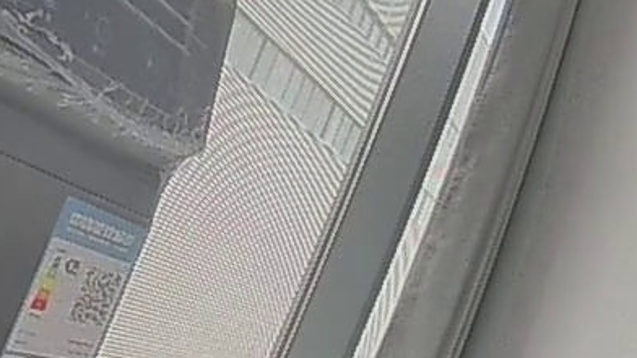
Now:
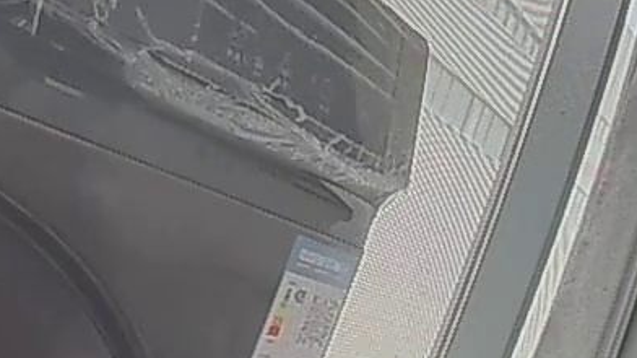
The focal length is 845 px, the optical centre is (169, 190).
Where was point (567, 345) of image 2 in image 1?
[410, 347]
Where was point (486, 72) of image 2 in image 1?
[341, 73]
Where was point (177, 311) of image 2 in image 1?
out of view
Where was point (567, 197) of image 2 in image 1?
[414, 200]
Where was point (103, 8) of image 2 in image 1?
out of view
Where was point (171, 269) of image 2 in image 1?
out of view
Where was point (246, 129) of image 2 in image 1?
out of view
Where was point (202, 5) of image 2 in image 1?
out of view
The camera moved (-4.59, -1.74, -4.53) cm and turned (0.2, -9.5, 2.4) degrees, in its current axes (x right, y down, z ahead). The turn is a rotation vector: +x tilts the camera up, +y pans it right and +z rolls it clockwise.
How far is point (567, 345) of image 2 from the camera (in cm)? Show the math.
In image 1: (410, 347)
Lens distortion: too large to triangulate
Depth by eye ≈ 203.7 cm
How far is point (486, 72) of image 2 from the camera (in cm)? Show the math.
In image 1: (341, 73)
Lens distortion: too large to triangulate
Depth by eye ≈ 188.4 cm
